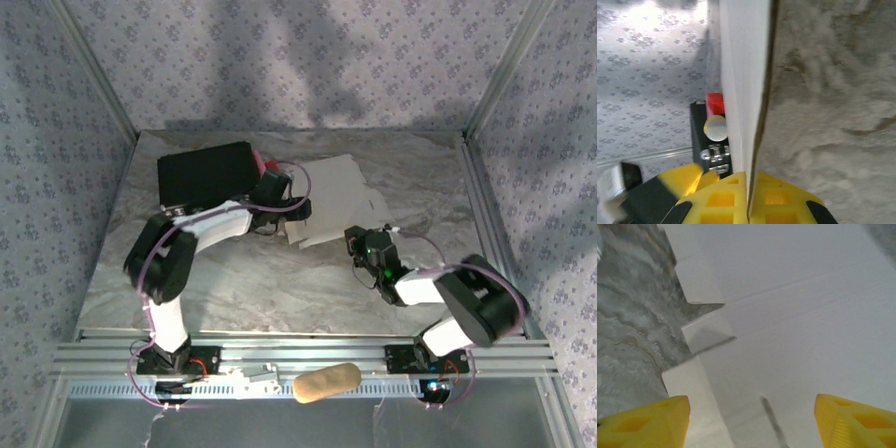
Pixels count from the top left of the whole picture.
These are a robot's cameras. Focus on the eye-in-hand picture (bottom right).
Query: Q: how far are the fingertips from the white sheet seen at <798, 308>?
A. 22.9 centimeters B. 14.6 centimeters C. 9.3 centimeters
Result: B
